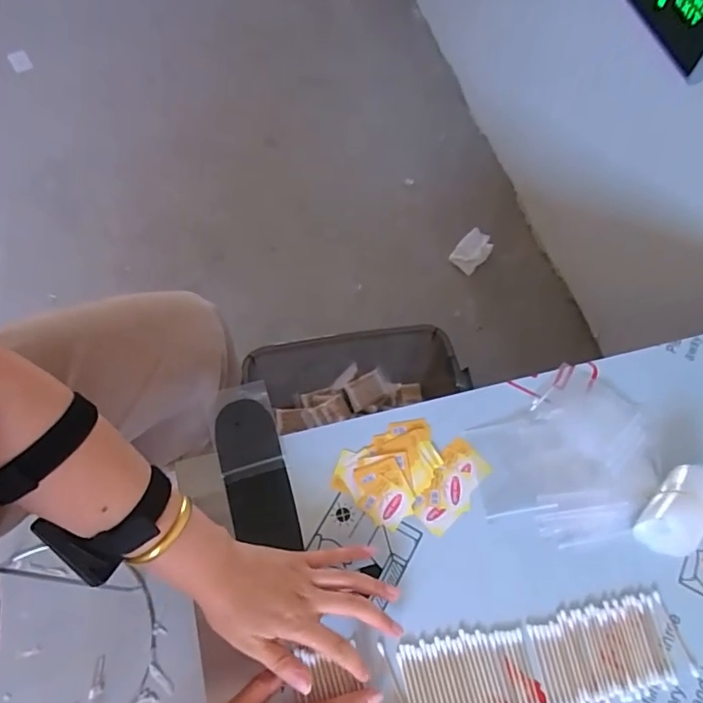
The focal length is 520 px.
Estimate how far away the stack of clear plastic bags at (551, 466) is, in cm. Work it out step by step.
Opposite edges: (470, 441), (650, 441)
True size: about 18.0 cm
Apparent size = 650 - 470 = 180 px
Depth = focal length * true size / apparent size = 520 * 18.0 / 180 = 52.0 cm
